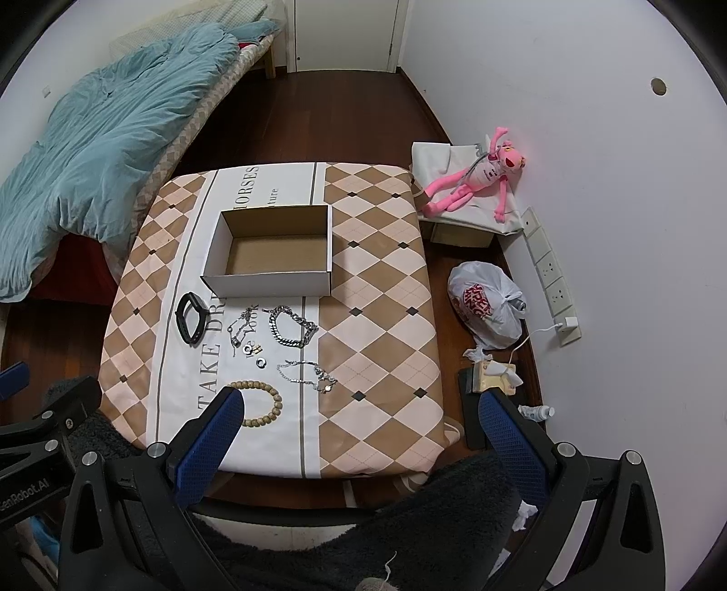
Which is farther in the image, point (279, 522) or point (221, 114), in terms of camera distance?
point (221, 114)

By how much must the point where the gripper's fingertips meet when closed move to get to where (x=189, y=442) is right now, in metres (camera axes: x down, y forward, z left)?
(0.005, -0.061, 0.055)

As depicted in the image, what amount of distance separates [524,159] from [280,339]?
903mm

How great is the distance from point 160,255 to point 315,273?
1.076ft

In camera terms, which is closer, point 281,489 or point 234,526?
point 234,526

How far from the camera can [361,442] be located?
33.7 centimetres

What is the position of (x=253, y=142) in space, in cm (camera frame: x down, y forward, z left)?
(-89.2, 123.2, 57.6)

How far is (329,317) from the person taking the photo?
1.320 feet

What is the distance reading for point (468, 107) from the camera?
0.96 meters

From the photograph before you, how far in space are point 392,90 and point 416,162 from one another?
4.186ft

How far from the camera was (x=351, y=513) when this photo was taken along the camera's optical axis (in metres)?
0.34

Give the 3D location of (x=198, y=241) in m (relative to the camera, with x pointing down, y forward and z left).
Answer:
(-0.124, 0.437, 0.296)

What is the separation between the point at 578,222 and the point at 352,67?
7.556 ft

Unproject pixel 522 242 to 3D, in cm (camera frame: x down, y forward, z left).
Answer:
(-22.5, 81.3, -54.0)

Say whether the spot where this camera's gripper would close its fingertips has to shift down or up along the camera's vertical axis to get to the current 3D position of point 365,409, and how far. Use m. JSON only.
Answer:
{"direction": "down", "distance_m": 0.095}

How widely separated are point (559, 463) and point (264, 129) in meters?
1.74

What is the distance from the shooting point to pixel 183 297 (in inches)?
14.51

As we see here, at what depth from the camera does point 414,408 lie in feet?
1.18

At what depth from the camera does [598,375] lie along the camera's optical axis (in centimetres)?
51.0

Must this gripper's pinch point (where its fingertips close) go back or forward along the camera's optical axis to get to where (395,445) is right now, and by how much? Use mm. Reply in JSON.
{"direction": "forward", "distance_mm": 208}

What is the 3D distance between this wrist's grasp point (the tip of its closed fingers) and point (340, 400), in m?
0.24

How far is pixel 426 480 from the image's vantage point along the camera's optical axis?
35.0 cm

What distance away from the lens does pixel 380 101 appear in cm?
151.4

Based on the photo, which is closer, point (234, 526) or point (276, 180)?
point (234, 526)

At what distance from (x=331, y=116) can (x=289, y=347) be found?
1566 mm

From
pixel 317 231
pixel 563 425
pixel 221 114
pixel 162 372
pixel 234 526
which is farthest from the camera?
pixel 221 114

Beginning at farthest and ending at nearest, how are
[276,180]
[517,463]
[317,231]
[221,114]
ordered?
[221,114]
[276,180]
[317,231]
[517,463]
